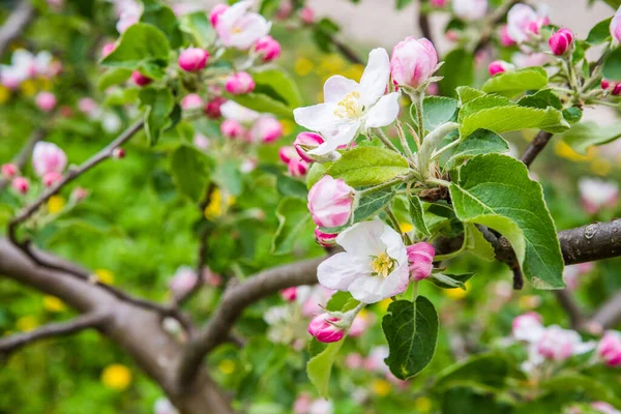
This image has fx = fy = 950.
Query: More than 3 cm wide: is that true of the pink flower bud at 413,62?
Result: No
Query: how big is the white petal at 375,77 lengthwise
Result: It measures roughly 2.0 cm.
